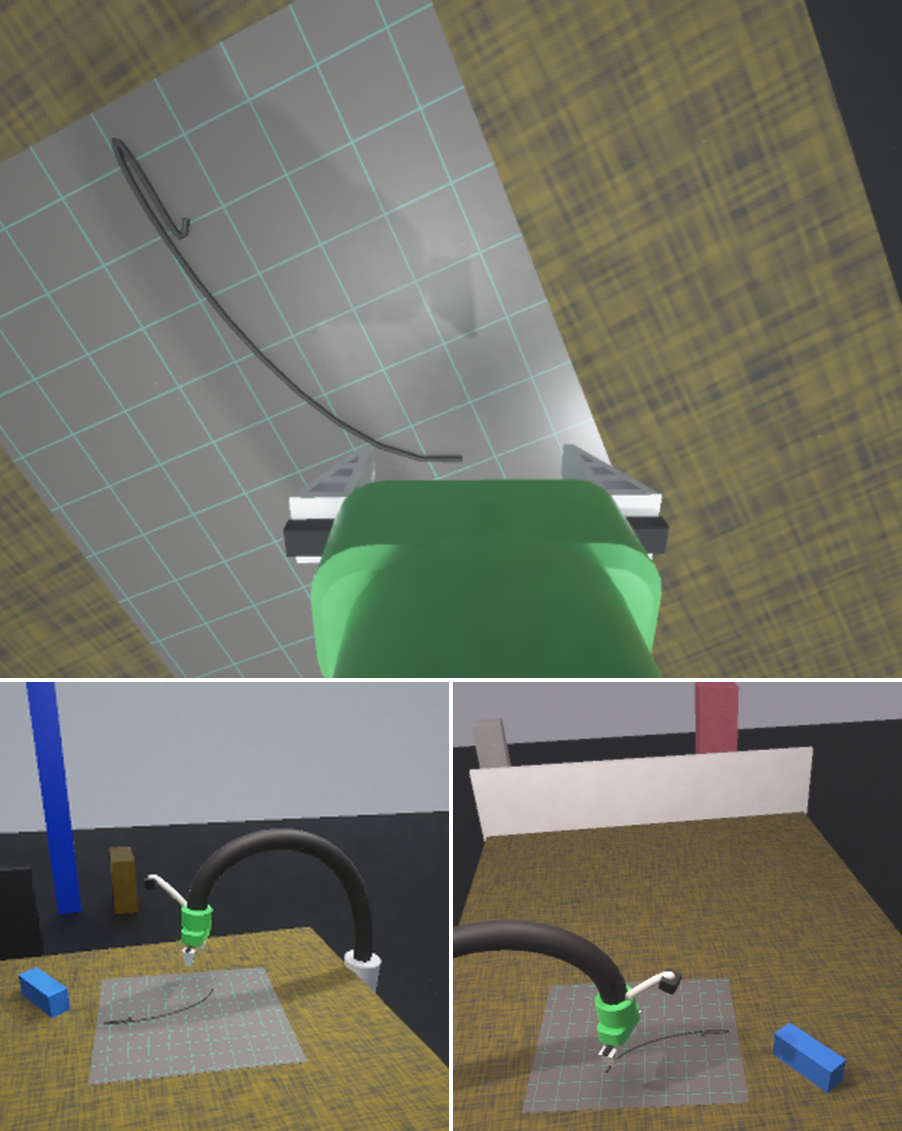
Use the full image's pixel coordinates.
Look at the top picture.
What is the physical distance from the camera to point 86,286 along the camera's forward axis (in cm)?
24.5

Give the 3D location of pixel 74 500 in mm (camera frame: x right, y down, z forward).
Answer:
(-247, 107, 277)

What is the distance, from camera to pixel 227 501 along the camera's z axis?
276mm

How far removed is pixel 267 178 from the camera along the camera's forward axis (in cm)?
23.1

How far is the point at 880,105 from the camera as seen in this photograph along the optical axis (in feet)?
2.752

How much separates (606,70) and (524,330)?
0.139 m

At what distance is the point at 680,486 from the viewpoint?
270mm

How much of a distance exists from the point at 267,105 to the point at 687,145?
21.9 cm

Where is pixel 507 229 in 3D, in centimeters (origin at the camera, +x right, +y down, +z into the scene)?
(3.1, -5.9, 23.5)

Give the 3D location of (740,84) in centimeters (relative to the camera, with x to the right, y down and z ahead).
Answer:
(14.6, -12.8, 21.8)

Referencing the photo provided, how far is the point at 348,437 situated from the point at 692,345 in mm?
213

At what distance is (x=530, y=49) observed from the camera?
0.708ft

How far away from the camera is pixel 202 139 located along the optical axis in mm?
227

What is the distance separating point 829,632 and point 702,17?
0.395 meters

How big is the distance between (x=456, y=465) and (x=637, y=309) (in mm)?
143

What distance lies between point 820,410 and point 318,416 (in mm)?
303

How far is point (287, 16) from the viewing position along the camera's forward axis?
21.3 cm

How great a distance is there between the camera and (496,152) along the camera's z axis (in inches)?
8.93
